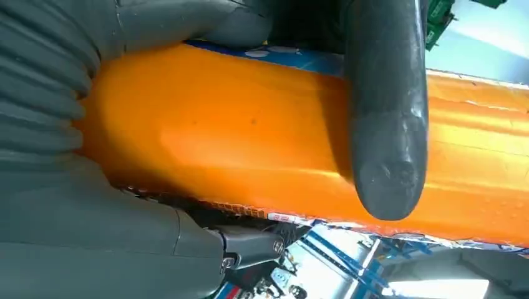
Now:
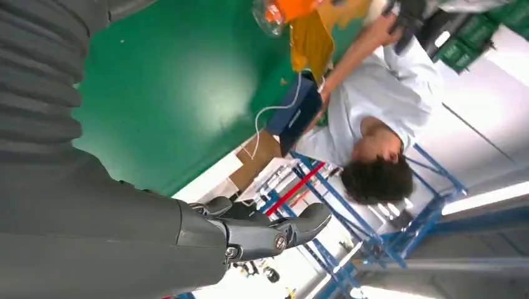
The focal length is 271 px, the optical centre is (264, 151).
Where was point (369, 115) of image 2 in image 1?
hidden
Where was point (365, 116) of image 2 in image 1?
hidden
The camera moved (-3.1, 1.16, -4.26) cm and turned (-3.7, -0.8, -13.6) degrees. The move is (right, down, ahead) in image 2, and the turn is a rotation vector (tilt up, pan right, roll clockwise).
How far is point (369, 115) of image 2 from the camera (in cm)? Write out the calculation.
In image 1: hidden, so can't triangulate
Depth ≈ 99.3 cm
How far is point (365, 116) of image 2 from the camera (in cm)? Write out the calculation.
In image 1: hidden, so can't triangulate
Depth ≈ 99.6 cm
